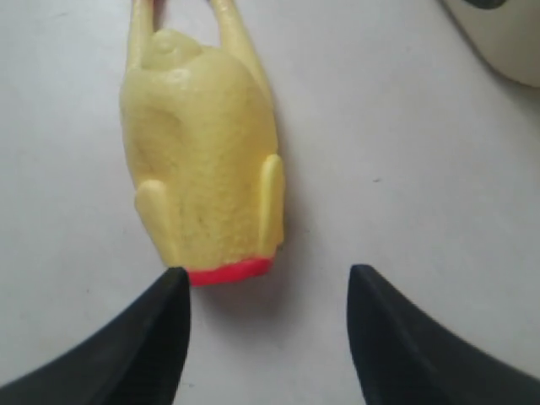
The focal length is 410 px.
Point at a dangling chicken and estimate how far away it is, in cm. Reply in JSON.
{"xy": [205, 164], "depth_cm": 19.1}
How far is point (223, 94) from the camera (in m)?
0.193
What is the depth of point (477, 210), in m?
0.248
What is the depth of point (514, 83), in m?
0.266
